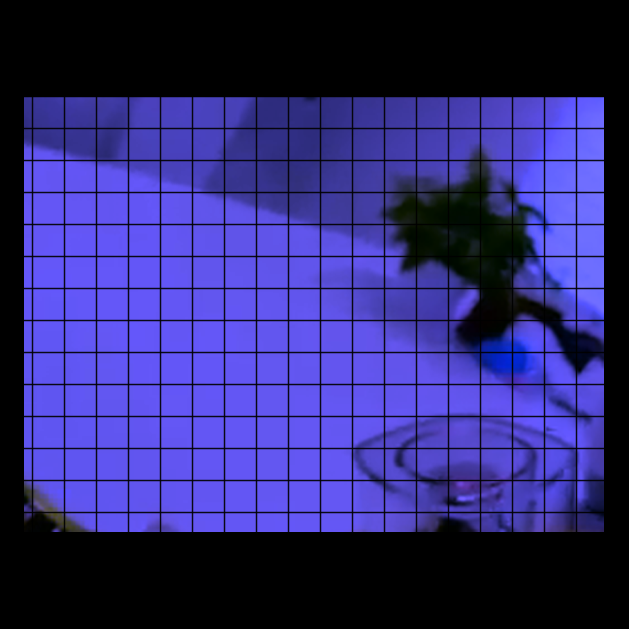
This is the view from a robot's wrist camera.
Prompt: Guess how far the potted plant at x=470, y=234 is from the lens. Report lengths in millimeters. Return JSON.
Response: {"answer_mm": 869}

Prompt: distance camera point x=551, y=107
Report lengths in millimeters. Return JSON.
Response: {"answer_mm": 2036}

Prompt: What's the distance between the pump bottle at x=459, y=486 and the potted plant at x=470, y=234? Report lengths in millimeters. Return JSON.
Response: {"answer_mm": 856}

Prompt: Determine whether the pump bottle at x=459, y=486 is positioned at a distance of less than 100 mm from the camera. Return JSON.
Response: {"answer": true}

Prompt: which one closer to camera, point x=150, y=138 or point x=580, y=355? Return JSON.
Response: {"answer": "point x=580, y=355"}

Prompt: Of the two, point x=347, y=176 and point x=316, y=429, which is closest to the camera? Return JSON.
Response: {"answer": "point x=316, y=429"}

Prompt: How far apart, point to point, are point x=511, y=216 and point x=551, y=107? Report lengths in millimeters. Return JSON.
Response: {"answer_mm": 1608}

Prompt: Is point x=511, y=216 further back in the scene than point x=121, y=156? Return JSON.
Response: {"answer": false}

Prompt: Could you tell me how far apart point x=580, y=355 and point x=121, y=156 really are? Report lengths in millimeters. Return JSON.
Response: {"answer_mm": 2421}

